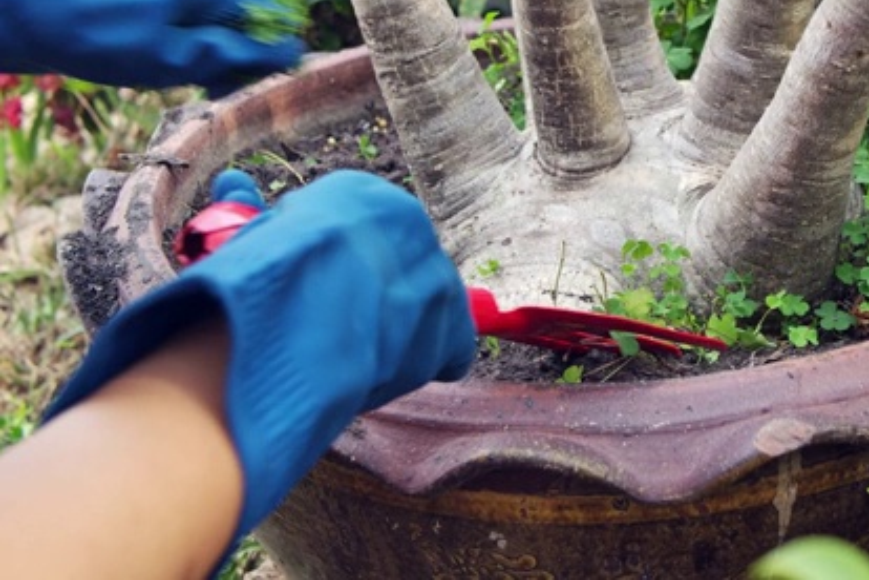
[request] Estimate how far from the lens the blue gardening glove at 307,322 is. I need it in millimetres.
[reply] 929
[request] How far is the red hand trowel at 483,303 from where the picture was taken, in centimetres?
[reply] 115.8
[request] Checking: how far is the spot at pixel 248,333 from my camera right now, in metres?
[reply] 0.912
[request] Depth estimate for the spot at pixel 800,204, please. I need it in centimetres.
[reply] 123.2
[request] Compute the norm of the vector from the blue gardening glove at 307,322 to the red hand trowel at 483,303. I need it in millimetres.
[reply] 236
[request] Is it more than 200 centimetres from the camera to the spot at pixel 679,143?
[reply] no
